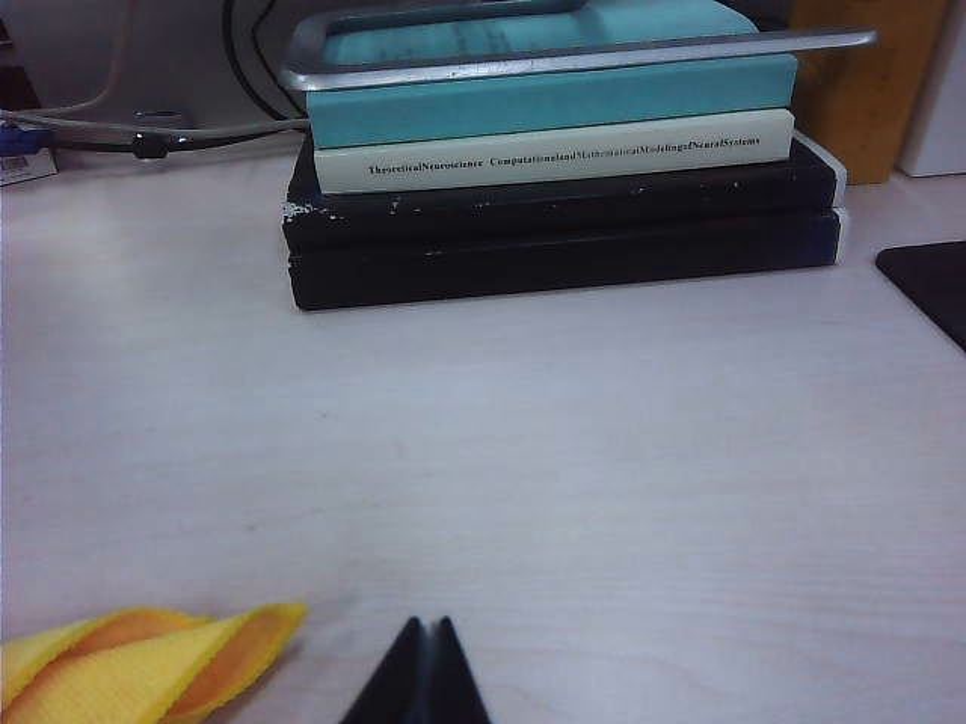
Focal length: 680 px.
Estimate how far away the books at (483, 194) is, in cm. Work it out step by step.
True span ~ 29.1 cm
Edges: (287, 196), (842, 191)
Span in pixels = sqrt((842 - 287)**2 + (196 - 191)**2) = 555 px
Depth = focal length * true span / span in pixels = 680 * 29.1 / 555 = 35.7 cm
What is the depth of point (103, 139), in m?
0.532
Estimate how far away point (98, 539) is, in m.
0.248
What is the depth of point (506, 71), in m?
0.350
